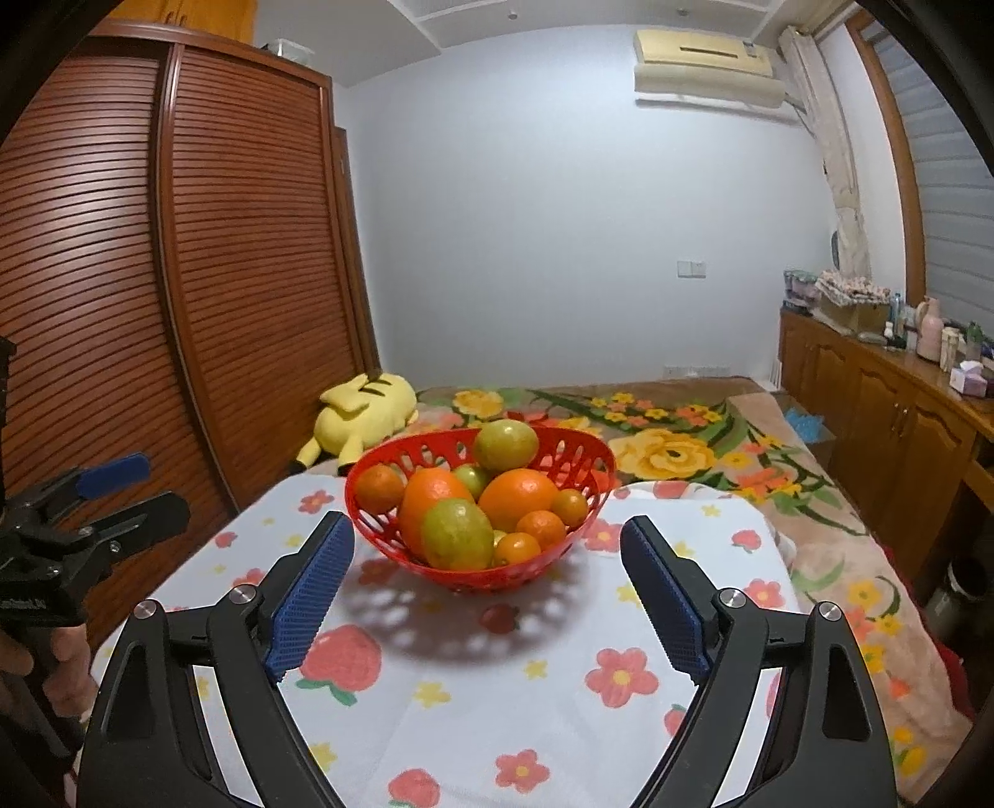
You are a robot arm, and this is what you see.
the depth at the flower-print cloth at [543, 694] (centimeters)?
~22.3cm
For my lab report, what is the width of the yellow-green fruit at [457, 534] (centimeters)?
~5.4cm
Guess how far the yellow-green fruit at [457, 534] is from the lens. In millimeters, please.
~266mm
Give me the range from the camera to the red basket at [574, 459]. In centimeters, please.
~39.5cm
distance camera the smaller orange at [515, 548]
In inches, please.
~10.7in
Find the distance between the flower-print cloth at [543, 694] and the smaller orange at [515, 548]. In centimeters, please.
~11.9cm
